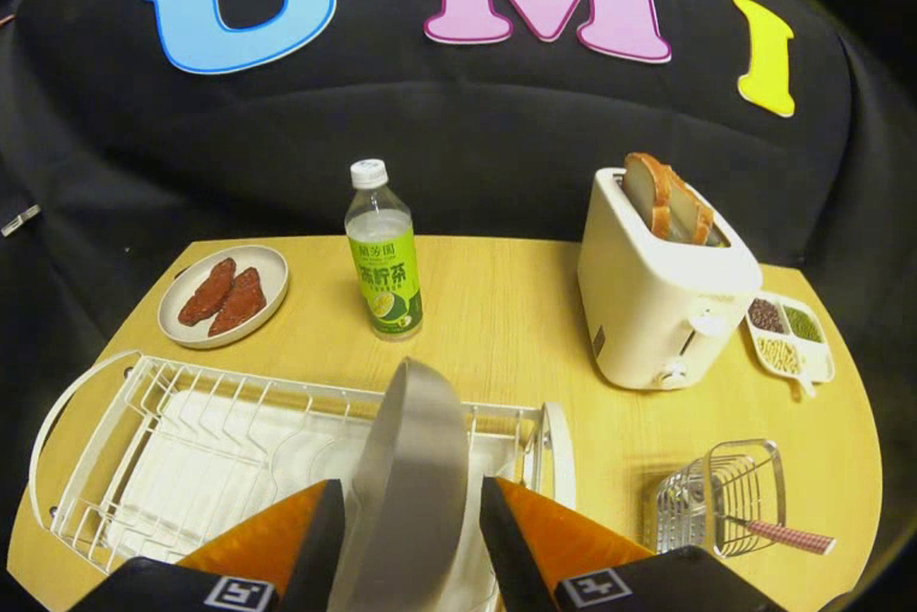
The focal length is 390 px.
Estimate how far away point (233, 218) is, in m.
0.63
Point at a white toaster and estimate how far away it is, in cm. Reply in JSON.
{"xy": [661, 291], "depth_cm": 25.3}
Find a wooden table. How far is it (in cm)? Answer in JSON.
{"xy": [523, 303], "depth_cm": 46.2}
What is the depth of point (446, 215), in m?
0.59
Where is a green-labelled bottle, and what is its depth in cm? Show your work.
Location: (382, 255)
Opposite edges: (353, 256), (413, 241)
Span in the image = √((413 − 353)² + (256 − 241)²) = 62 px
Physical span ≈ 5.6 cm
Distance from the camera = focal length × physical span ÷ span in the image = 390 × 5.6 ÷ 62 = 35.2 cm
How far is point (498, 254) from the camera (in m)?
0.54
